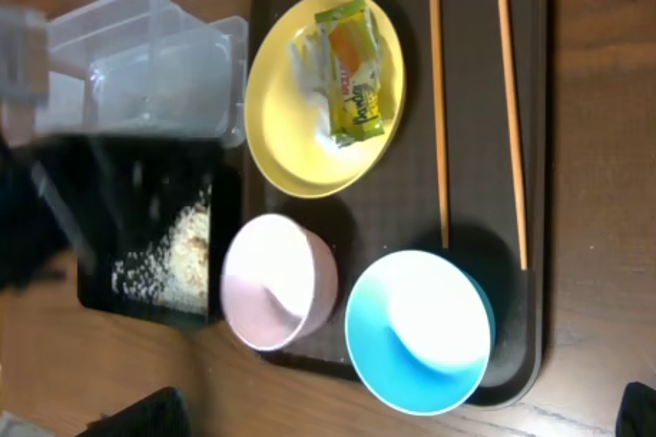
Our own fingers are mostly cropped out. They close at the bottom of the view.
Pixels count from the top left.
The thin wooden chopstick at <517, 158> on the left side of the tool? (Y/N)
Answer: N
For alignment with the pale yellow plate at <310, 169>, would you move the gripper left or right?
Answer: left
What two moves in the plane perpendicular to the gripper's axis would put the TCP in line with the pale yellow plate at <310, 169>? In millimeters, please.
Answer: 83 mm left and 39 mm down
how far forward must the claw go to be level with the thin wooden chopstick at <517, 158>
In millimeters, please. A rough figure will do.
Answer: 267 mm
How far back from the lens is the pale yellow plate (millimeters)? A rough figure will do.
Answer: 445 mm
